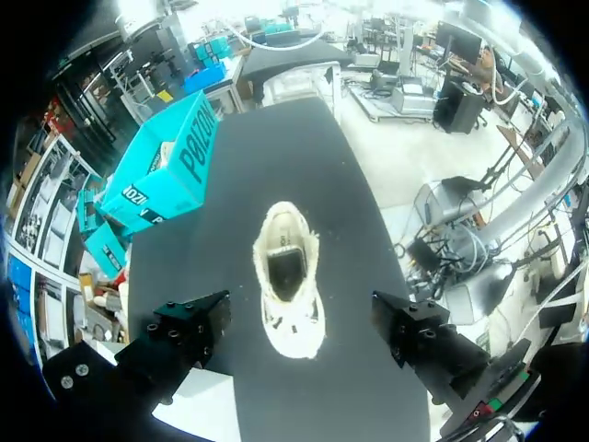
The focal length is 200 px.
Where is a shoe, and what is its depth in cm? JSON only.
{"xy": [295, 331], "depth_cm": 24.1}
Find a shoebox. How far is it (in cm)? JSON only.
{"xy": [154, 188], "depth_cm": 33.1}
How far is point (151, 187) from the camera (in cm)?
32.6
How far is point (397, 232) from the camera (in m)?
1.010
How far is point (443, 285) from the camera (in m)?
0.812
